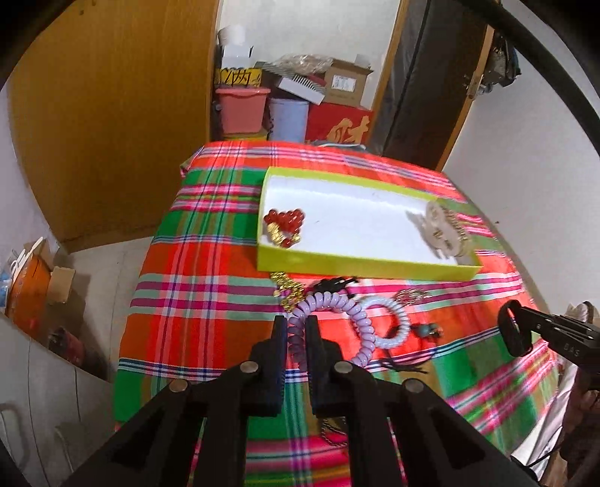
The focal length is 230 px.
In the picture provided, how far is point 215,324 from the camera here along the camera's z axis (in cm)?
17.3

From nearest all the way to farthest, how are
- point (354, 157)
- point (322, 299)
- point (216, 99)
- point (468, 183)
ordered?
point (322, 299) → point (354, 157) → point (216, 99) → point (468, 183)

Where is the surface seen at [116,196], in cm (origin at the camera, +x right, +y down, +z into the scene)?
(-66.5, -23.9, 63.0)

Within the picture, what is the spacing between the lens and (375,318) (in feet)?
0.658

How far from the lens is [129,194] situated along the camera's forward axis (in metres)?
0.648

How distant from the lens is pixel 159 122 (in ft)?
1.679

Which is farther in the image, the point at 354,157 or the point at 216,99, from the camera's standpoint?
the point at 216,99

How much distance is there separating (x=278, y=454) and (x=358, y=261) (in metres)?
0.173

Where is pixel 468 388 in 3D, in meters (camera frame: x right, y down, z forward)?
(0.171, 0.127, 0.157)

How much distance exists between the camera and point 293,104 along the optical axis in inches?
33.12

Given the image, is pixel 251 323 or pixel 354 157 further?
pixel 354 157

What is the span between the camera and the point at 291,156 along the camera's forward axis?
384 millimetres

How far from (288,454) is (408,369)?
121mm

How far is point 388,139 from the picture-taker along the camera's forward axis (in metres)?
1.670

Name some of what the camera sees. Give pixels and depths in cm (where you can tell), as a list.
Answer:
- gold chain [288,286]
- wooden cabinet [112,112]
- yellow-green tray [360,268]: 21.3 cm
- red bead bracelet [284,224]
- purple spiral hair tie [337,305]

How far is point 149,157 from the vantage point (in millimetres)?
585

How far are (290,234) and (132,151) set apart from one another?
0.690 metres

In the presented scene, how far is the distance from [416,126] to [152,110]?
78.72 inches
